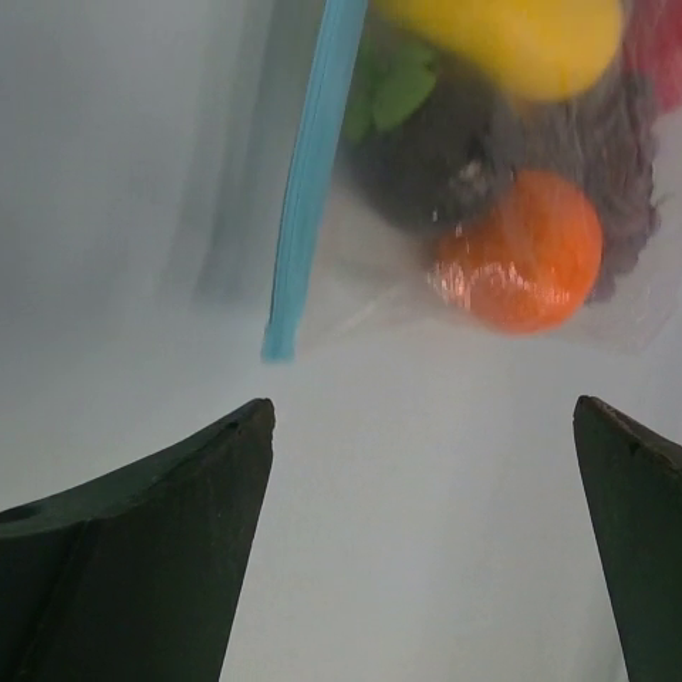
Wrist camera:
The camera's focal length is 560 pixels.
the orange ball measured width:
3 inches
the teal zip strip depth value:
7 inches
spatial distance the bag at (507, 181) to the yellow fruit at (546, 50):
2 inches
